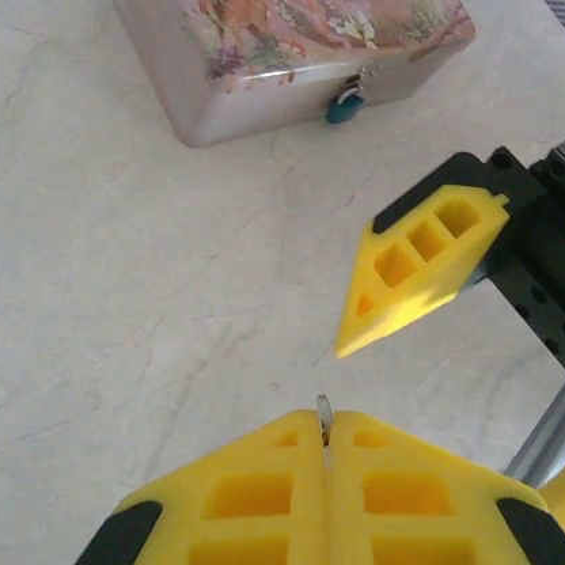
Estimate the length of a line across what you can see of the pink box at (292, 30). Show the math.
Actual span ≈ 26.8 cm
Edges: (126, 30), (476, 30)
Apparent span = 476 − 126 = 350 px
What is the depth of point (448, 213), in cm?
15.9
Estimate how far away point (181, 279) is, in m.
0.339
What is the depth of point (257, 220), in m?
0.378
